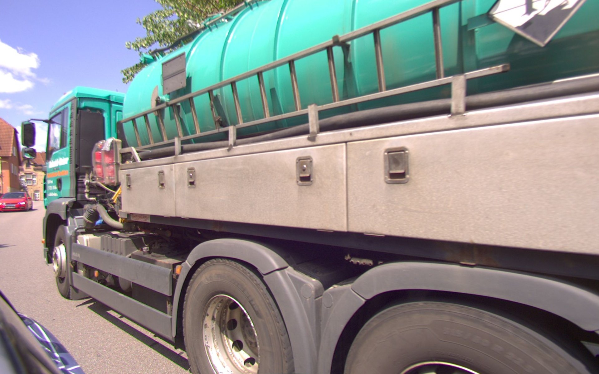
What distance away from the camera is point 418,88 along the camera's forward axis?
1355 millimetres

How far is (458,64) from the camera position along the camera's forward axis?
4.13 ft

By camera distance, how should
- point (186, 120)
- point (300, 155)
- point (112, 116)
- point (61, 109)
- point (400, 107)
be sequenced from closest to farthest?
point (400, 107), point (300, 155), point (186, 120), point (112, 116), point (61, 109)

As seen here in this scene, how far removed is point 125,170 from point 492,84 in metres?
3.54

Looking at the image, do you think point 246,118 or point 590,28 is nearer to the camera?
point 590,28

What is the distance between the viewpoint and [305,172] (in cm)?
174

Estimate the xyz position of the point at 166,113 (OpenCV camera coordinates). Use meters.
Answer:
(-1.25, -0.69, 3.04)

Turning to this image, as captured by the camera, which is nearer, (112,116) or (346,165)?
(346,165)

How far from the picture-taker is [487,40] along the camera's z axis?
49.8 inches

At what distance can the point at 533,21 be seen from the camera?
1.18 m

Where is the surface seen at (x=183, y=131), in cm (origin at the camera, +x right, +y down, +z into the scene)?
(-105, -50, 295)

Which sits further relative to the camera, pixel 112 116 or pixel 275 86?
pixel 112 116

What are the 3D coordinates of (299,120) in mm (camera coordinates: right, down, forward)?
(31, -435, 2134)

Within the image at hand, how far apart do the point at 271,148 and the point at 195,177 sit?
2.79ft

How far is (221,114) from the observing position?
8.41 ft

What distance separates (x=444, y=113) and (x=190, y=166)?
60.1 inches

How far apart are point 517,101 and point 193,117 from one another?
2374 millimetres

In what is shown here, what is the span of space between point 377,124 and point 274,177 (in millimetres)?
547

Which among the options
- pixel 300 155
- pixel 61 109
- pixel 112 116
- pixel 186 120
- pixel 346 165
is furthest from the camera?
pixel 61 109

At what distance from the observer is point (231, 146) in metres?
1.70

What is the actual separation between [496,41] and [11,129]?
2345 inches

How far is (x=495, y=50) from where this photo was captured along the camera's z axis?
127 centimetres

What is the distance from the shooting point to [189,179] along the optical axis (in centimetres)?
202
